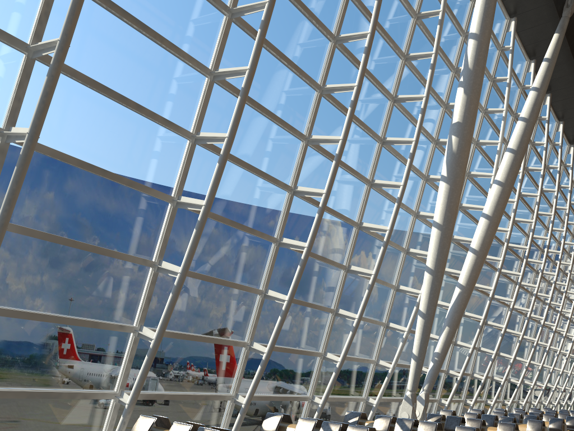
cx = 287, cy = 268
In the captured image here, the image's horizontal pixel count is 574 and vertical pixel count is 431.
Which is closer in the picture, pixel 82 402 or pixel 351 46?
pixel 82 402

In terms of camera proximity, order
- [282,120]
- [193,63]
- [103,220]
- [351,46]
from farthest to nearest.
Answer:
[351,46] → [282,120] → [193,63] → [103,220]

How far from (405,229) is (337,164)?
17.3ft

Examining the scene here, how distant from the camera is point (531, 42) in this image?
1797cm

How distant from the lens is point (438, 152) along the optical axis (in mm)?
14950

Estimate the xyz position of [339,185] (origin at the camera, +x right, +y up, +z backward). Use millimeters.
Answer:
(1231, 1965, -11607)

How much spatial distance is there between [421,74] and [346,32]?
11.2 ft

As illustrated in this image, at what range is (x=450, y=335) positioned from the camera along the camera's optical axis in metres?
13.8

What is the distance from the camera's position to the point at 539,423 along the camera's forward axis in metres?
14.7

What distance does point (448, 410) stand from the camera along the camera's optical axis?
16515 millimetres

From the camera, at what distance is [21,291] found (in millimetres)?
6764

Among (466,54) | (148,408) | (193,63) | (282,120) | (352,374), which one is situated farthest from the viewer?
(352,374)

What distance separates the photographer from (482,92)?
54.1ft

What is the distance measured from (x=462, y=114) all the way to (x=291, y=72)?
461 cm

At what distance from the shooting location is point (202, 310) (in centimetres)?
921

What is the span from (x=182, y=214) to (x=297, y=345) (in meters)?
4.57

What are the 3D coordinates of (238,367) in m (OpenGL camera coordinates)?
(-1.00, -2.03, -10.20)

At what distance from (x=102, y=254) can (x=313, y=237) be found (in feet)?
13.2

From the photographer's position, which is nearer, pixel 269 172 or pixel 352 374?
pixel 269 172

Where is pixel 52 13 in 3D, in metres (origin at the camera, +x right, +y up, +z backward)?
(-3.04, 3.33, -6.43)

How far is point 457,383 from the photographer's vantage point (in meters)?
18.0

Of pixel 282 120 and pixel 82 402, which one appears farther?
pixel 282 120

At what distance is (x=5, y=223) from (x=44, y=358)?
7.76 ft
